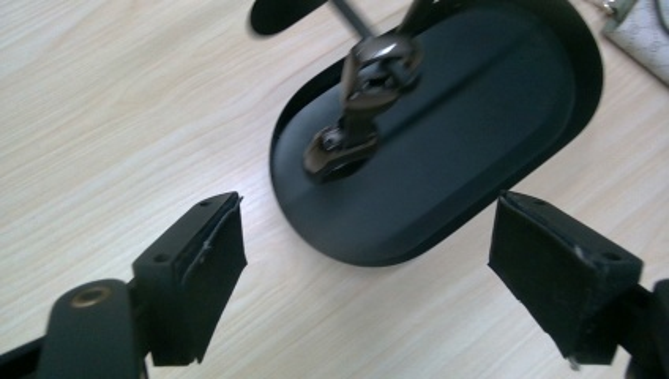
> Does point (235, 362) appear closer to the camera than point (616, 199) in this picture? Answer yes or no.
Yes
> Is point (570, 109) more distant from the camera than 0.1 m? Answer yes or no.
Yes
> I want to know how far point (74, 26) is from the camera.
About 0.267 m
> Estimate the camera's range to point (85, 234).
About 0.248 m
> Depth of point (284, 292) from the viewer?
About 0.258 m
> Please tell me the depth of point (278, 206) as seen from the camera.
About 0.265 m
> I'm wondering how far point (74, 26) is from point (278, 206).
About 0.214 m
